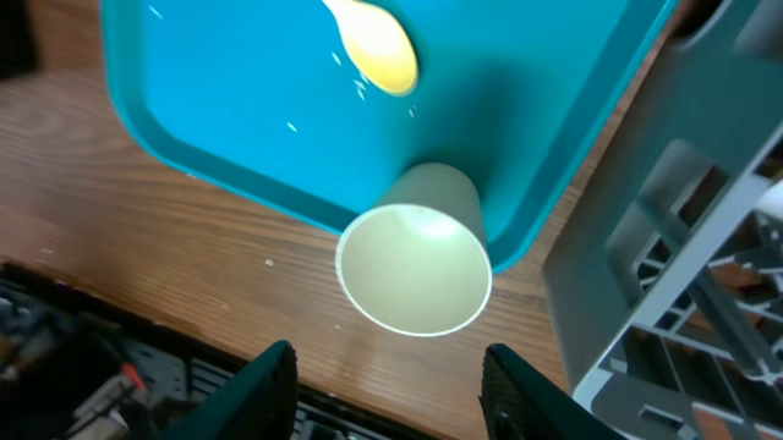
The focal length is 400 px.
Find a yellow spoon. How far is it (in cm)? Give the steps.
Location: (373, 36)
Edge pixels: (349, 54), (402, 28)
Size in the image = sqrt((402 - 349)^2 + (54 - 28)^2) = 59 px
Real size: about 3.3 cm
Distance = focal length * real size / size in the image = 400 * 3.3 / 59 = 22.4 cm
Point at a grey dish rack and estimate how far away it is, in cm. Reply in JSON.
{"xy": [697, 234], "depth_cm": 13.4}
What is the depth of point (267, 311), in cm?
36.1
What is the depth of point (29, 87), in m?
0.312
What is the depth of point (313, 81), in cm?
24.6
